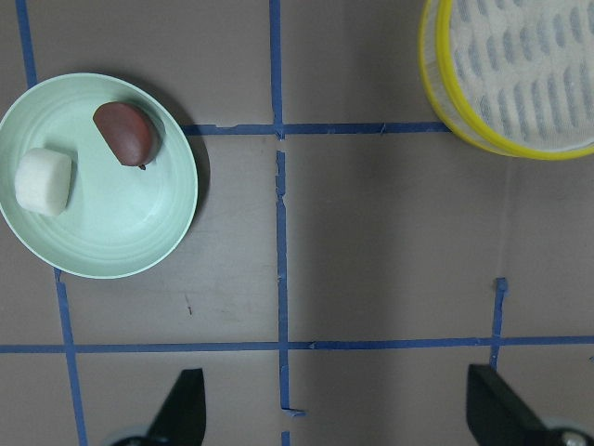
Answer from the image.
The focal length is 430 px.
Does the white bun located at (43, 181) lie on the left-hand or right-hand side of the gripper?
left

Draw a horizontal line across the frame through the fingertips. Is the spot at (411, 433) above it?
no

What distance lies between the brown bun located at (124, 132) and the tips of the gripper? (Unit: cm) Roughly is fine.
32 cm

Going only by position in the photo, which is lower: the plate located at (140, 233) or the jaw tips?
the jaw tips

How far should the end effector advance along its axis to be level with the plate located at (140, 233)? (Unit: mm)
292 mm

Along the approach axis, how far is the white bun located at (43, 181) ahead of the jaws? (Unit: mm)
250 mm

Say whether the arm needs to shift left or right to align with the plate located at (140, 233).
left

